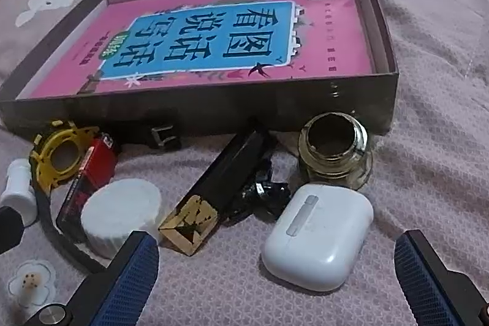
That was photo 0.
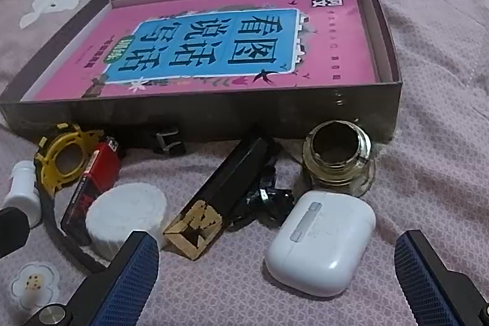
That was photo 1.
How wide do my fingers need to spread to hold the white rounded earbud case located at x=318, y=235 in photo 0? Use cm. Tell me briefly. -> 4.2 centimetres
